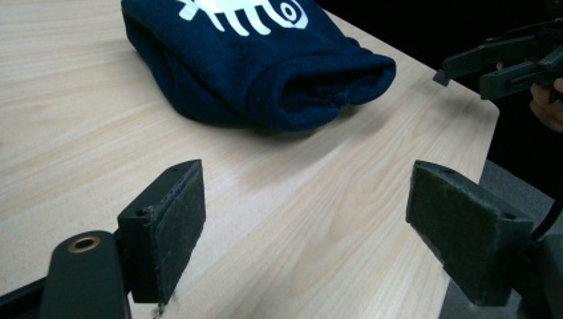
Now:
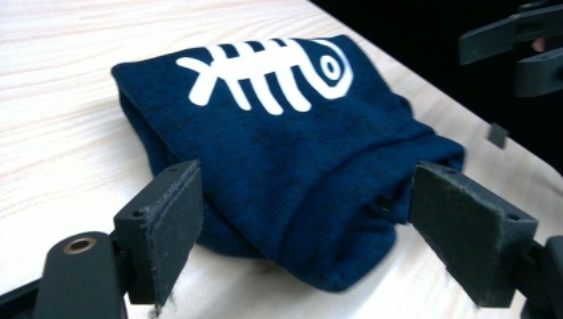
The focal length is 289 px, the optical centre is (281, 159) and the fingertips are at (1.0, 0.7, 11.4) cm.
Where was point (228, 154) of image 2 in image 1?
[208, 47]
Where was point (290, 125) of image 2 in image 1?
[254, 39]
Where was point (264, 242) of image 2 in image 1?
[234, 97]
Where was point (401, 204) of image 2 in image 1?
[342, 92]
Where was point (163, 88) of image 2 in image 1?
[160, 8]
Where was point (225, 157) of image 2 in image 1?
[205, 48]
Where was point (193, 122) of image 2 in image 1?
[181, 27]
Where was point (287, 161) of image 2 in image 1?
[250, 53]
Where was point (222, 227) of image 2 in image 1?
[205, 95]
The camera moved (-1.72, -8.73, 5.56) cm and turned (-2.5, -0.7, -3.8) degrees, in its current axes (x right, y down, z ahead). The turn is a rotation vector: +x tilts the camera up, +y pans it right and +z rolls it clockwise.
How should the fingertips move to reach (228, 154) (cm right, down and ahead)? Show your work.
Same point in image 1: (208, 47)
Lens distortion: small
Without the rotation = (208, 47) rotated by (2.5, 0.7, 3.8) degrees = (219, 28)
Disparity in y = 28 - 154 = -126 px
Pixels from centre = 28 - 159 = -131 px
Depth = (focal length * move down - pixels from centre * move ahead) / disparity = (289 * (-8.73) - (-131) * 5.56) / (-126) = (-2522.97 - (-728.36)) / (-126) = -1794.61 / (-126) = 14.2 cm
Right of the camera = (x - centre x) * depth / focal length = (228 - 281) * 14.2 / 289 = -2.6 cm
Down from the camera = (y - centre y) * depth / focal length = (154 - 159) * 14.2 / 289 = -0.2 cm
From the fingertips = (right, down, depth) - fingertips = (-2.6, -0.2, 14.2) - (1.0, 0.7, 11.4) = (-3.6, -0.9, 2.8) cm
Between the fingers? no
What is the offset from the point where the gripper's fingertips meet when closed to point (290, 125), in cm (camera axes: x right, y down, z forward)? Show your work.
Same point in image 1: (254, 39)
Lens distortion: small
Without the rotation = (254, 39) rotated by (2.5, 0.7, 3.8) degrees = (266, 23)
Disparity in y = 23 - 125 = -102 px
Pixels from centre = 23 - 159 = -136 px
Depth = (focal length * move down - pixels from centre * move ahead) / disparity = (289 * (-8.73) - (-136) * 5.56) / (-102) = (-2522.97 - (-756.16)) / (-102) = -1766.81 / (-102) = 17.3 cm
Right of the camera = (x - centre x) * depth / focal length = (290 - 281) * 17.3 / 289 = 0.5 cm
Down from the camera = (y - centre y) * depth / focal length = (125 - 159) * 17.3 / 289 = -2.0 cm
From the fingertips = (right, down, depth) - fingertips = (0.5, -2.0, 17.3) - (1.0, 0.7, 11.4) = (-0.5, -2.7, 5.9) cm
Between the fingers? no
